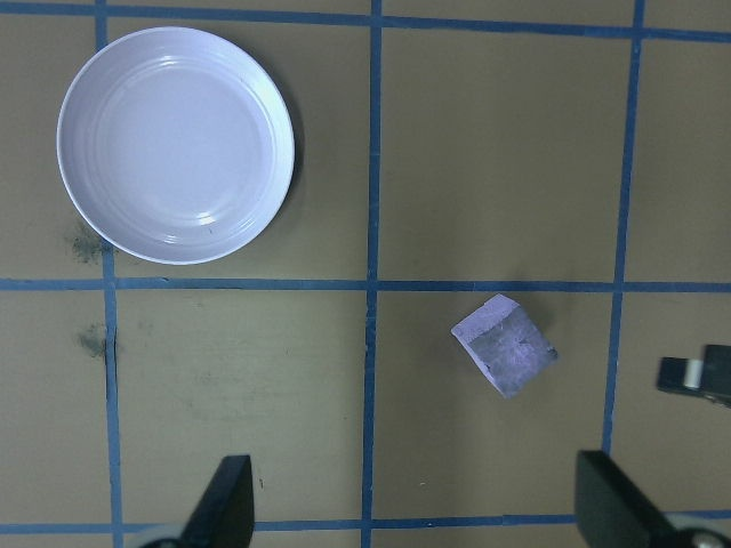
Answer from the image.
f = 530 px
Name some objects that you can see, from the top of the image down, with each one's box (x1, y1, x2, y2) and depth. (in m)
1. white plate: [57, 27, 294, 264], 0.469 m
2. purple cube: [451, 295, 559, 398], 0.450 m

